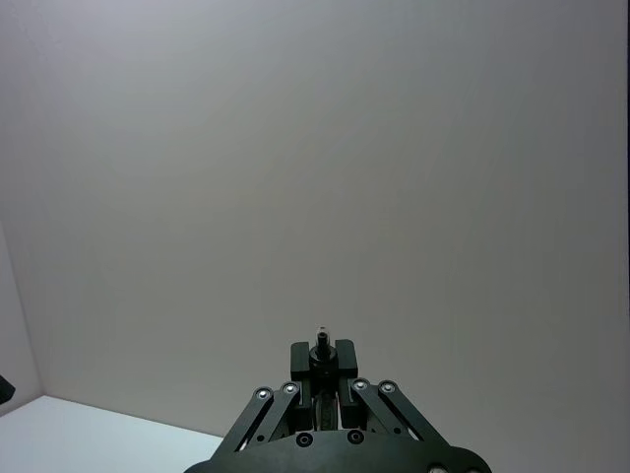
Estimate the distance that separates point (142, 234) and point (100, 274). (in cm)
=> ~12.8 cm.
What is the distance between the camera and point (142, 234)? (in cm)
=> ~58.9 cm.
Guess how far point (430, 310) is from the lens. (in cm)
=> ~45.1 cm.
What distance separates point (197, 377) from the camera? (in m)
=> ~0.602 m.
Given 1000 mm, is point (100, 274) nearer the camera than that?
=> Yep.
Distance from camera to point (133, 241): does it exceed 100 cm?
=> Nope.
